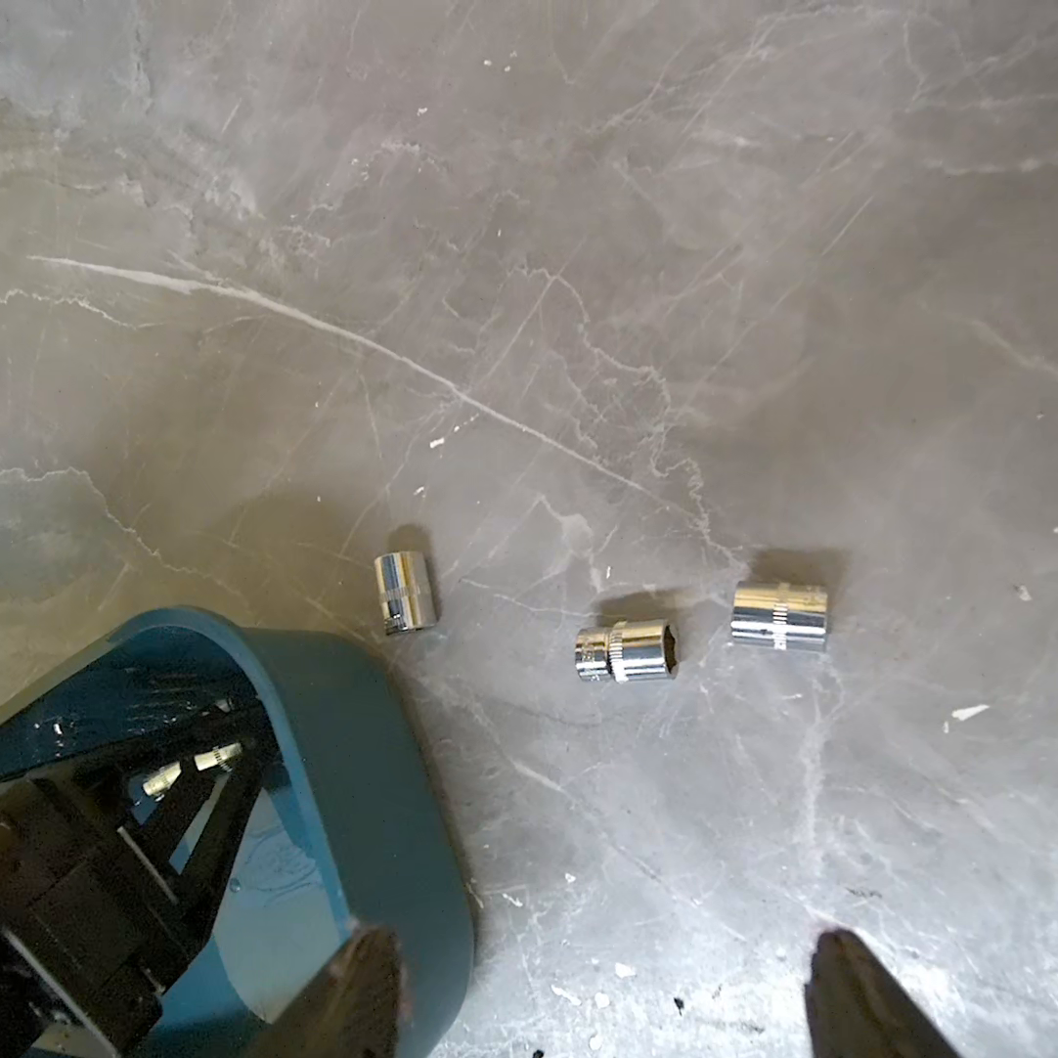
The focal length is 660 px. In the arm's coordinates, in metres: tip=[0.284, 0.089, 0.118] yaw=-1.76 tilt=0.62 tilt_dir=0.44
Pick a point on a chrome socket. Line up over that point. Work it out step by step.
Chrome socket: at (776, 608)
Going straight down, the gripper lands at: (731, 778)
Offset right in the picture ≈ 0.015 m
Offset up in the picture ≈ 0.048 m
Picture right, in the arm's axes = (cos(yaw), sin(yaw)) = (cos(-1.76), sin(-1.76)) = (-0.188, -0.982)
Picture up, in the arm's axes = (-sin(yaw), cos(yaw)) = (0.982, -0.188)
Move = offset right * picture right + offset up * picture up = 0.015 * (-0.188, -0.982) + 0.048 * (0.982, -0.188) = (0.044, -0.024) m
New position = tip + move = (0.284, 0.089) + (0.044, -0.024) = (0.328, 0.065) m
Length of the move = sqrt(0.044^2 + (-0.024)^2) = 0.050 m
Lined up before the move (within 0.02 m)? 0.050 >= 0.02, so no
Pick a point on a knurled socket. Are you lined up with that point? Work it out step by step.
Knurled socket: at (626, 649)
Going straight down, the gripper lands at: (731, 778)
Offset right in the picture ≈ -0.028 m
Offset up in the picture ≈ 0.036 m
Picture right, in the arm's axes = (cos(yaw), sin(yaw)) = (cos(-1.76), sin(-1.76)) = (-0.188, -0.982)
Picture up, in the arm's axes = (-sin(yaw), cos(yaw)) = (0.982, -0.188)
Move = offset right * picture right + offset up * picture up = -0.028 * (-0.188, -0.982) + 0.036 * (0.982, -0.188) = (0.041, 0.021) m
New position = tip + move = (0.284, 0.089) + (0.041, 0.021) = (0.325, 0.110) m
Length of the move = sqrt(0.041^2 + 0.021^2) = 0.046 m
Lined up (within 0.02 m)? 0.046 >= 0.02, so no
